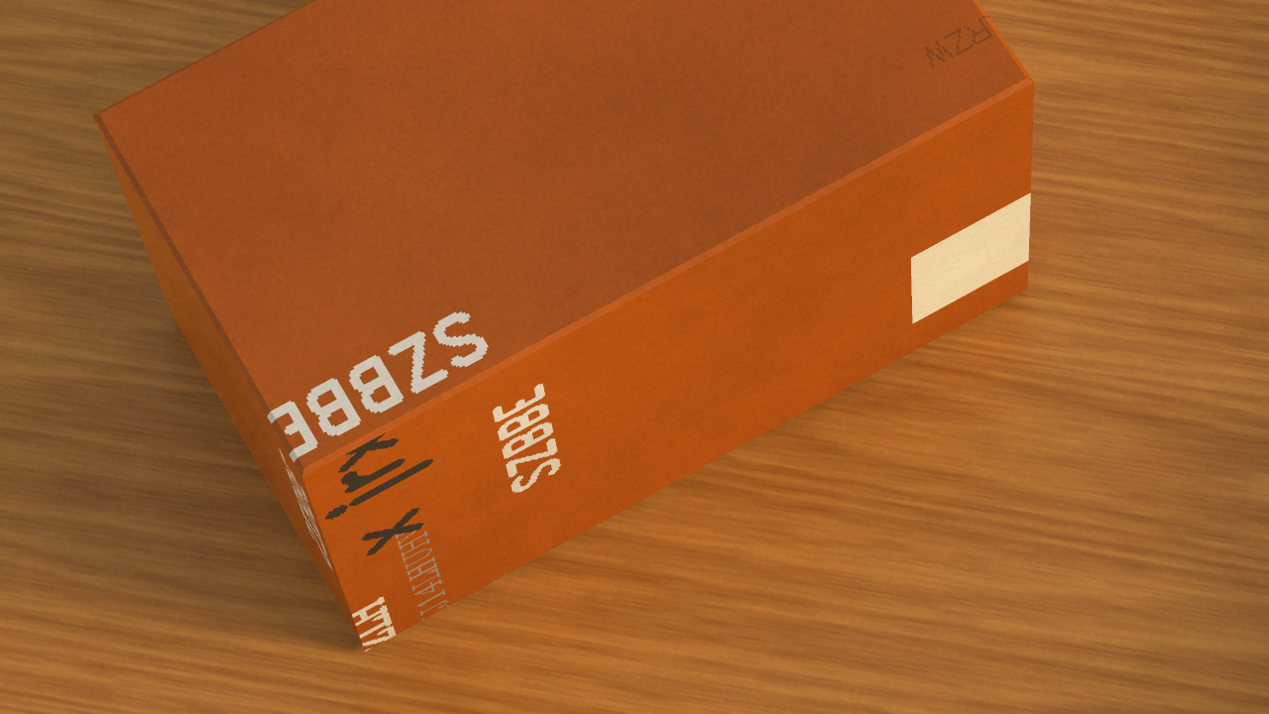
Query: how far between the box near 560,249 and the spot at 775,388
Report lengths in millimetres. Digits only.
Result: 63
Query: how far between the spot at 755,312 and the spot at 163,189
Report lengths in millimetres. Digits only.
Result: 89
Query: how far between the spot at 1057,70 and the spot at 926,124
Report lengths in millimetres. Digits only.
Result: 88
